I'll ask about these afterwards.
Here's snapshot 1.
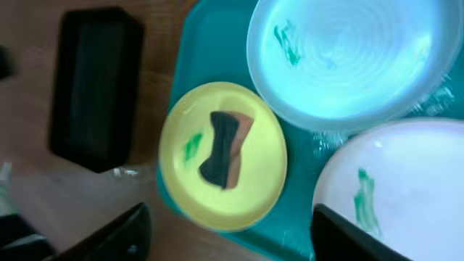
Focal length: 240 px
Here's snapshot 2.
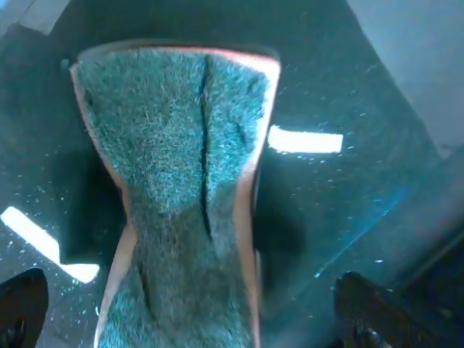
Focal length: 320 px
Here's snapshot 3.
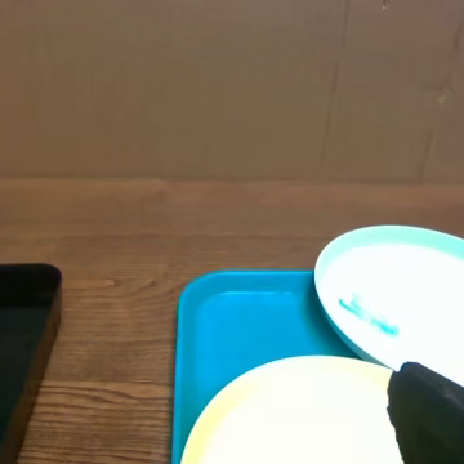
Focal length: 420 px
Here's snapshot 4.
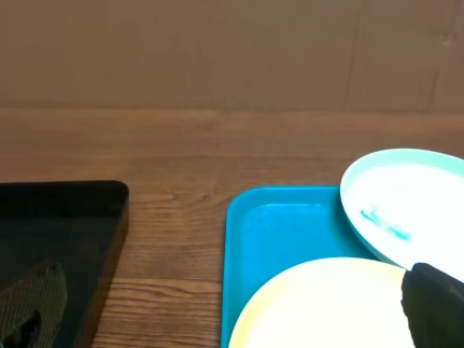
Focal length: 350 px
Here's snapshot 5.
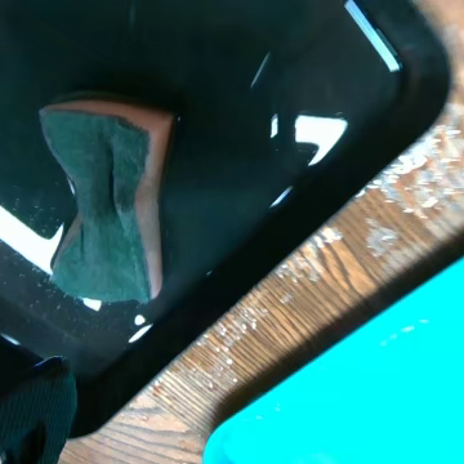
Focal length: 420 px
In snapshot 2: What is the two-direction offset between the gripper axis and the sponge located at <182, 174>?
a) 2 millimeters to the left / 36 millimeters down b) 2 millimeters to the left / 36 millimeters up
b)
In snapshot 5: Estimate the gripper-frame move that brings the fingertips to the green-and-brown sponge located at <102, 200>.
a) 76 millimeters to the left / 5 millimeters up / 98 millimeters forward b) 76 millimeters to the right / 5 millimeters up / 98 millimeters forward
a)
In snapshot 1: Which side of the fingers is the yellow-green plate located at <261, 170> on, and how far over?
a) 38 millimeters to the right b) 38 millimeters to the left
a)
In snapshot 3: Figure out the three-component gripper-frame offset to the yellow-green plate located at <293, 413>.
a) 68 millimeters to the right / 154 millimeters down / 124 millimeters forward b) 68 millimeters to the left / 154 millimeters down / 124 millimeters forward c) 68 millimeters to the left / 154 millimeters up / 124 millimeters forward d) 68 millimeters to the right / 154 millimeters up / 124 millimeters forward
a)
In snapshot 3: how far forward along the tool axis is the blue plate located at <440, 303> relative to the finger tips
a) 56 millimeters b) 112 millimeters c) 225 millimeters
c)
